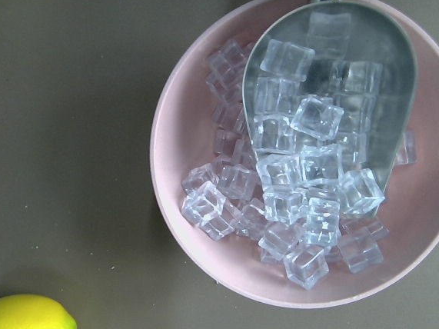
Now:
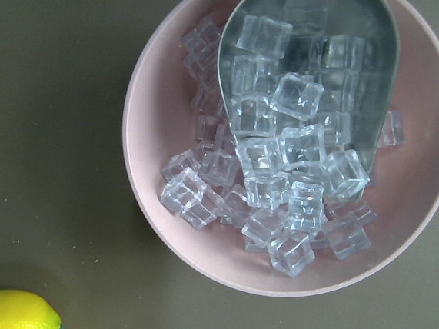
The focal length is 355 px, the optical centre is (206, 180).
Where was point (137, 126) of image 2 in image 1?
[163, 141]
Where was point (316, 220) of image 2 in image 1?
[332, 236]
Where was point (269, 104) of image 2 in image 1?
[289, 124]
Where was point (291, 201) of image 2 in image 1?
[309, 217]
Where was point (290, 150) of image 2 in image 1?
[308, 168]
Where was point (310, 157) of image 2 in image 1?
[328, 175]
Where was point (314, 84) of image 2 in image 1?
[334, 107]
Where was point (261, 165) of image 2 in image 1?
[280, 181]
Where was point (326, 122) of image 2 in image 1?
[343, 142]
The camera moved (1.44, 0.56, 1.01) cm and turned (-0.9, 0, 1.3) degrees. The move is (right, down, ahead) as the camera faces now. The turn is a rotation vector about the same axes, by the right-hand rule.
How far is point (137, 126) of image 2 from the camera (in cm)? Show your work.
Match in image 1: (163, 141)
Lens distortion: small
Without the rotation = (163, 141) rotated by (0.9, 0, -1.3) degrees = (162, 136)
Shift in x = 162 − 137 = 25 px
Pixels from centre = 162 − 206 = -44 px
Depth = (focal length × move right − pixels from centre × move ahead) / shift = (355 × 1.44 − (-44) × 1.01) / 25 = (511.2 − (-44.44)) / 25 = 555.64 / 25 = 22.2 cm
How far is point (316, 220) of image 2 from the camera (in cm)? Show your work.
Match in image 1: (332, 236)
Lens distortion: small
Without the rotation = (332, 236) rotated by (0.9, 0, -1.3) degrees = (333, 227)
Shift in x = 333 − 316 = 17 px
Pixels from centre = 333 − 206 = 127 px
Depth = (focal length × move right − pixels from centre × move ahead) / shift = (355 × 1.44 − 127 × 1.01) / 17 = (511.2 − 128.27) / 17 = 382.93 / 17 = 22.5 cm
